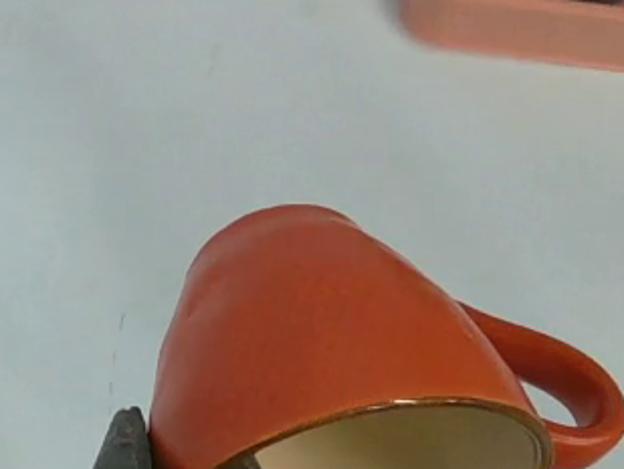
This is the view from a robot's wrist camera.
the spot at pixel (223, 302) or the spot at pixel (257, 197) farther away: The spot at pixel (257, 197).
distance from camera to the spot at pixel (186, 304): 146 mm.
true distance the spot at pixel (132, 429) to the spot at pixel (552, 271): 347 mm.
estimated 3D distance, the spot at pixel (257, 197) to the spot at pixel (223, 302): 292 mm.
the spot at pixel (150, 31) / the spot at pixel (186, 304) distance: 342 mm.
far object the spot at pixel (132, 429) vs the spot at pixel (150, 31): The spot at pixel (150, 31).
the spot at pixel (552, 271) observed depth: 437 mm.
